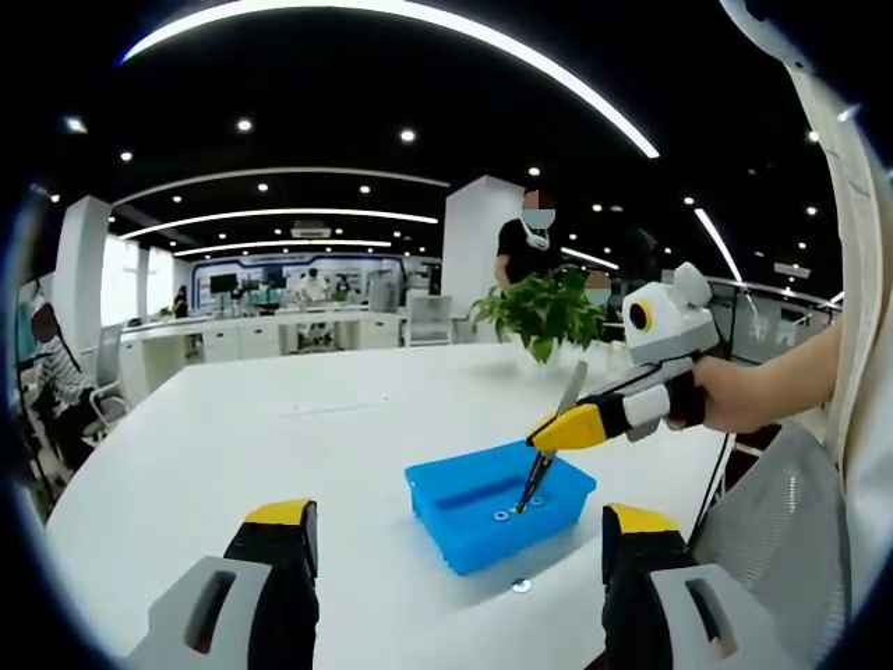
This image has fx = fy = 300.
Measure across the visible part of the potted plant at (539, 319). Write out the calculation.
Real span: about 22.2 cm
Edge pixels: (526, 278), (550, 355)
Span in the image = sqrt((550 - 526)^2 + (355 - 278)^2) = 81 px
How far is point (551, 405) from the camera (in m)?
0.639
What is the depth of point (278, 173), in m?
2.680
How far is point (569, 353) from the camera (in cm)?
129.7
